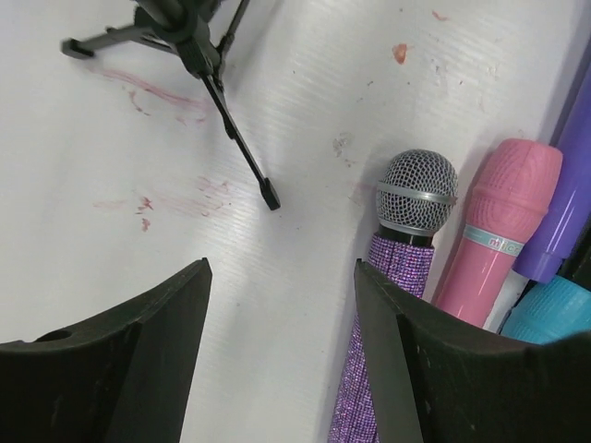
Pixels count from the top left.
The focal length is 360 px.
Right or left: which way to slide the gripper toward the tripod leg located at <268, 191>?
left

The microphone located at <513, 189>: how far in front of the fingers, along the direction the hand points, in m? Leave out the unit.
0.075

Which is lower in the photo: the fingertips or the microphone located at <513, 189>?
The fingertips

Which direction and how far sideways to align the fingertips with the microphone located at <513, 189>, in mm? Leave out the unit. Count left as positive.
-137

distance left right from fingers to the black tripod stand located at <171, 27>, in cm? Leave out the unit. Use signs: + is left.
5.1

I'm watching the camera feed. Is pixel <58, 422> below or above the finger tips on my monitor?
Below

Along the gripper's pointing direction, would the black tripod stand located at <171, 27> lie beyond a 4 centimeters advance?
Yes

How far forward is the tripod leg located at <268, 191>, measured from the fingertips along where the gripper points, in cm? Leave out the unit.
10.0

